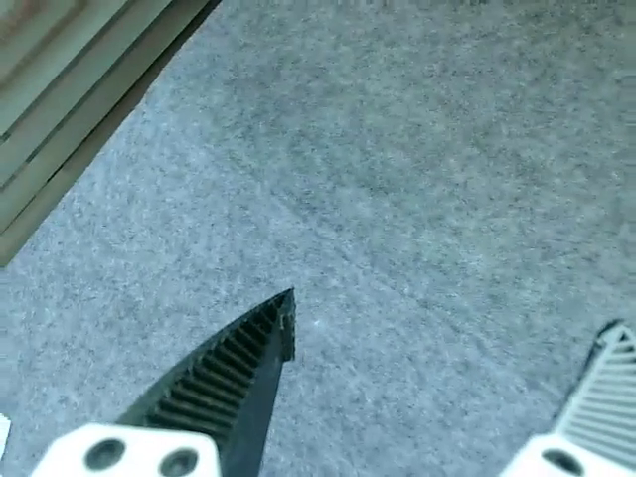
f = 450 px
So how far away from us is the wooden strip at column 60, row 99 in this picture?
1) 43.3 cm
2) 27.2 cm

2

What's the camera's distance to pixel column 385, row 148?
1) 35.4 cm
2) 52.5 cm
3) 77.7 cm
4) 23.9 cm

4

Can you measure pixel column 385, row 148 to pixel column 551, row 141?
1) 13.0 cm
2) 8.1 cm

2

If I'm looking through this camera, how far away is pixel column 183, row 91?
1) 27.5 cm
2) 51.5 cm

1

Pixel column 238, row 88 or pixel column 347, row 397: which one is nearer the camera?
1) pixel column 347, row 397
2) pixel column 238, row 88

1

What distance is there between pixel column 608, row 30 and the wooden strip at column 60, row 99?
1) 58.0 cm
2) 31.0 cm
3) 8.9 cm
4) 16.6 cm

2

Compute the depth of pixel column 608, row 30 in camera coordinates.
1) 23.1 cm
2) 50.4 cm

1

